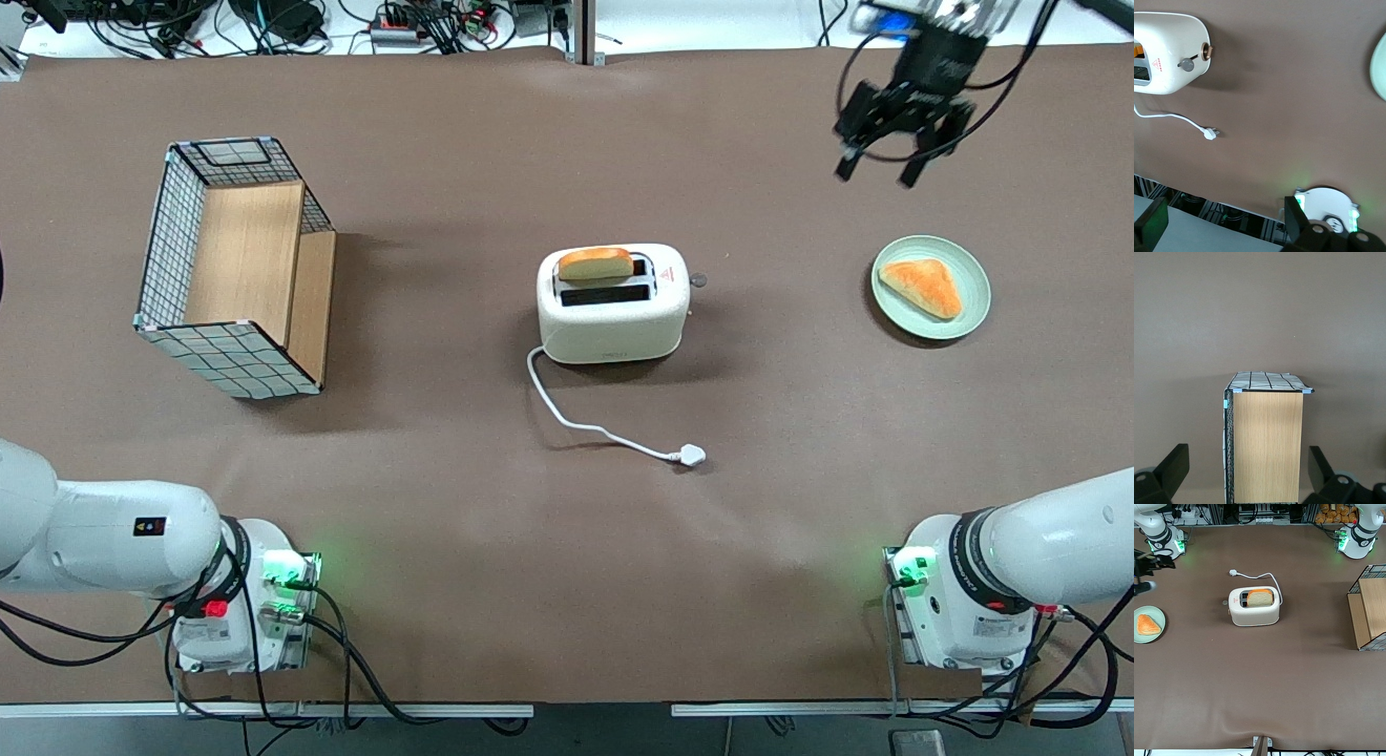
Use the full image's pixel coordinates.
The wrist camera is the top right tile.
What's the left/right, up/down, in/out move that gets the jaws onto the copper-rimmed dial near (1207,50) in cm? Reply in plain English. 6.5 cm to the left, 18.0 cm up and 31.8 cm forward in the hand's frame.
